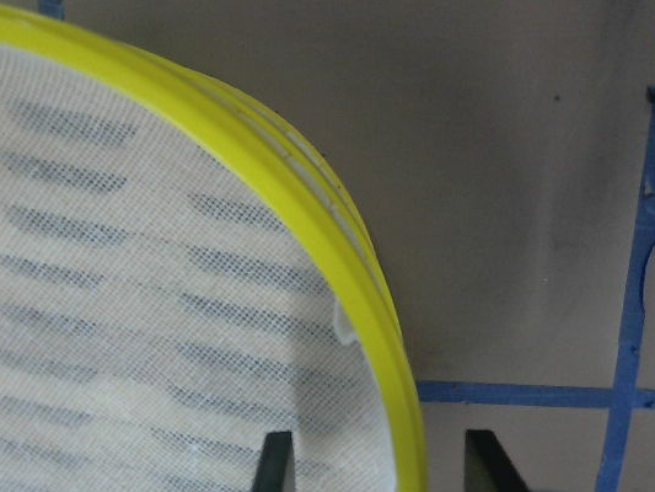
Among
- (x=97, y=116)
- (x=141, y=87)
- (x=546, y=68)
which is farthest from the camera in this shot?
(x=546, y=68)

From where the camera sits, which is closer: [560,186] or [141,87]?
[141,87]

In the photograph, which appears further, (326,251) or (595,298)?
(595,298)

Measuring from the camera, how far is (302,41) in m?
0.221

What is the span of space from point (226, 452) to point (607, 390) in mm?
168

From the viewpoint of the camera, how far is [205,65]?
0.737ft

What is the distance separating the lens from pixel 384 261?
0.238 m

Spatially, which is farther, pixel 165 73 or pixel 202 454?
pixel 202 454

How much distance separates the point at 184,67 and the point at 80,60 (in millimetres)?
107

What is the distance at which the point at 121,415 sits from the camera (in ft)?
0.622

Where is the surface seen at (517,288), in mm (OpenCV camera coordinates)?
(80, 18, 238)

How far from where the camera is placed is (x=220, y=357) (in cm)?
17.9

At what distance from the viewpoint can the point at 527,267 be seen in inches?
9.28

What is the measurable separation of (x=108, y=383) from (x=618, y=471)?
0.222 meters

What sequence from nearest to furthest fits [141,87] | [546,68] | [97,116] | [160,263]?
[141,87] < [97,116] < [160,263] < [546,68]

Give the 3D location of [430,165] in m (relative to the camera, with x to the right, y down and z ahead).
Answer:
(0.042, -0.032, 0.229)

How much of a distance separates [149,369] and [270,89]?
11.5 cm

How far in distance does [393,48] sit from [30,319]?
0.161 meters

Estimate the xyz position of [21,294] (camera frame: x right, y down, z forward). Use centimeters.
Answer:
(-9.7, 1.5, 18.2)

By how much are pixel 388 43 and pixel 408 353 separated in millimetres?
128

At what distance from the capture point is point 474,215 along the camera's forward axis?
0.232 m

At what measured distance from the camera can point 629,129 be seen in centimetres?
22.3

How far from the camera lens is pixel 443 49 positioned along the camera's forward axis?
220 millimetres
